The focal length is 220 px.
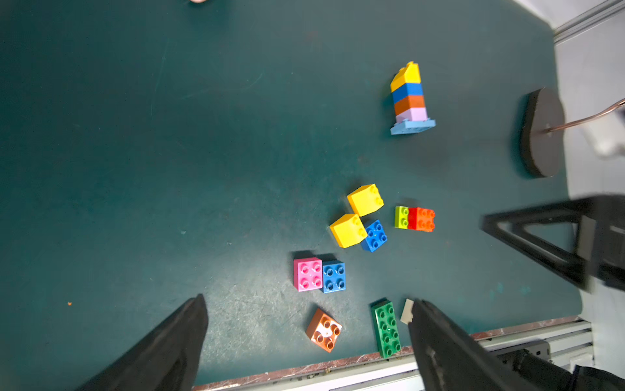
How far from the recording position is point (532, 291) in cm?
45.0

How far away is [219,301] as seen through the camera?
0.240m

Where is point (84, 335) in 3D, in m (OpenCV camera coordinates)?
(-0.204, 0.123, 0.199)

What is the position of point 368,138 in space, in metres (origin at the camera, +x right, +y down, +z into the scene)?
(0.089, -0.073, 0.326)

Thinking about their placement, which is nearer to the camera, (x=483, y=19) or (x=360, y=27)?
(x=360, y=27)

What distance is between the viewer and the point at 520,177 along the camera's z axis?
1.523 ft

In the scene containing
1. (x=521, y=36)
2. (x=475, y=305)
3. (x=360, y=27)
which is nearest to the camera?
(x=360, y=27)

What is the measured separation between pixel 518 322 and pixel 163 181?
0.645 metres

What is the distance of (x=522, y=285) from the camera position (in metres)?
0.439

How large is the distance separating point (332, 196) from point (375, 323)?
0.176 meters

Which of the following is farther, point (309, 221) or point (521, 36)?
point (521, 36)

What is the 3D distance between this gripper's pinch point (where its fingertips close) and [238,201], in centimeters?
18.3

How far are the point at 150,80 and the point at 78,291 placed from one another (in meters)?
0.202

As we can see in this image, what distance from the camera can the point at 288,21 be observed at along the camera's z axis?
11.48 inches

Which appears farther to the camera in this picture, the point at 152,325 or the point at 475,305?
the point at 475,305

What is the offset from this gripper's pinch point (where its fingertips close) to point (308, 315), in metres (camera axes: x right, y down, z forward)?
(-0.001, 0.096, 0.179)

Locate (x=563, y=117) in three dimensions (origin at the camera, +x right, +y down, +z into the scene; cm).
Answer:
(61.3, -16.5, 52.5)

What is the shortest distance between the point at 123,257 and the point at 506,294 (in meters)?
0.608

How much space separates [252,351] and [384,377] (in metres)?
0.196

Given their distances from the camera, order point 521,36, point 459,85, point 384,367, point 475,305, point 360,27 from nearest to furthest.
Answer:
point 384,367, point 360,27, point 475,305, point 459,85, point 521,36

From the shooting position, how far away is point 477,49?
44.1 cm

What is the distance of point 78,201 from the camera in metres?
0.203

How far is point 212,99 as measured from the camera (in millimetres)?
251

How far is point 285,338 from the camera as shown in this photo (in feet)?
0.863

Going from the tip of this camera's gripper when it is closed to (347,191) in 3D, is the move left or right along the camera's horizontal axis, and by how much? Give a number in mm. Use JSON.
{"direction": "right", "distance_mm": 54}

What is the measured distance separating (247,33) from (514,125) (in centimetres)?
55.9

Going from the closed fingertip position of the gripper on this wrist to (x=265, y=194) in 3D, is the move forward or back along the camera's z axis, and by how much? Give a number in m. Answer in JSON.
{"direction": "forward", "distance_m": 0.170}
